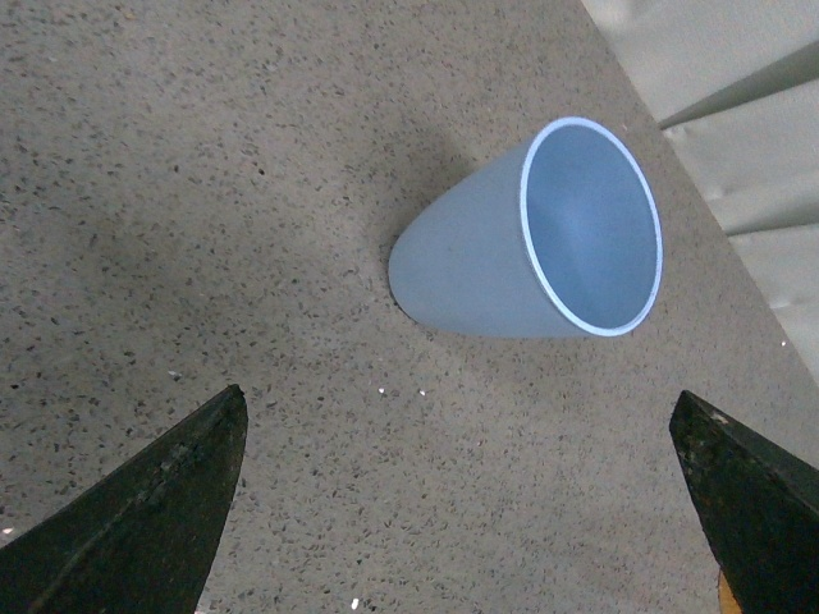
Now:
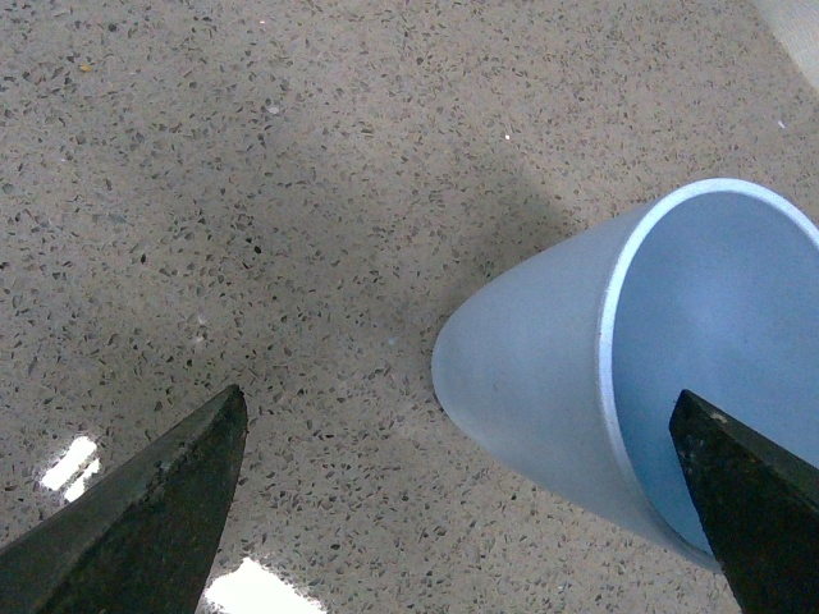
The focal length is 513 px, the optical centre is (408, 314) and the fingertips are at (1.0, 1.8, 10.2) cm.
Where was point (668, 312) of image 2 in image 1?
[552, 218]
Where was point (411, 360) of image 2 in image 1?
[373, 265]
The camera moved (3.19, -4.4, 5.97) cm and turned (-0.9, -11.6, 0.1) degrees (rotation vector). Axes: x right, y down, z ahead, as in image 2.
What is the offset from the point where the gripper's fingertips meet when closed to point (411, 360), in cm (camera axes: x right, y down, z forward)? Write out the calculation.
In image 1: (373, 265)
Lens distortion: small
Corrected for the turn = (373, 265) rotated by (0.9, 11.6, -0.1) degrees = (477, 256)
Disparity in y = 256 - 360 = -104 px
Pixels from centre = 256 - 314 = -58 px
Depth = (focal length × move down - pixels from centre × move ahead) / disparity = (513 × (-4.4) - (-58) × 5.97) / (-104) = (-2257.2 - (-346.26)) / (-104) = -1910.94 / (-104) = 18.4 cm
Right of the camera = (x - centre x) × depth / focal length = (411 - 408) × 18.4 / 513 = 0.1 cm
Down from the camera = (y - centre y) × depth / focal length = (360 - 314) × 18.4 / 513 = 1.6 cm
Offset = (right, down, depth) - fingertips = (0.1, 1.6, 18.4) - (1.0, 1.8, 10.2) = (-0.9, -0.2, 8.2) cm
Would closing now pinch that exact spot? no
